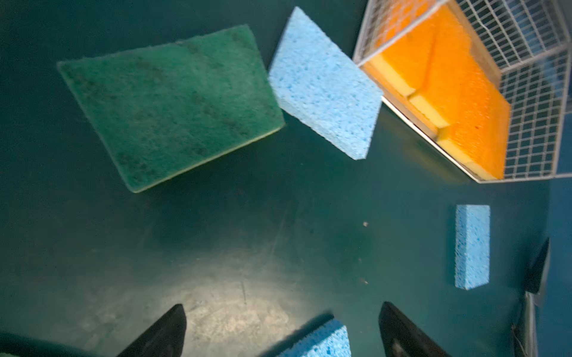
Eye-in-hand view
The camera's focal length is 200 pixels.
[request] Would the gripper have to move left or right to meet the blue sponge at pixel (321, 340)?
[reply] Hmm, right.
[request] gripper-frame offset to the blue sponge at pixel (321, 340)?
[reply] It's 3.5cm to the right, 10.7cm down and 4.2cm forward in the gripper's frame.
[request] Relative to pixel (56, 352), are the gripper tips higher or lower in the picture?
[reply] In the picture, the gripper tips appear higher than pixel (56, 352).
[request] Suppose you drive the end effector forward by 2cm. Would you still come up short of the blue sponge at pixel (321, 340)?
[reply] Yes.
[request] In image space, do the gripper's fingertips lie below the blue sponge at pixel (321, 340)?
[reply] No.
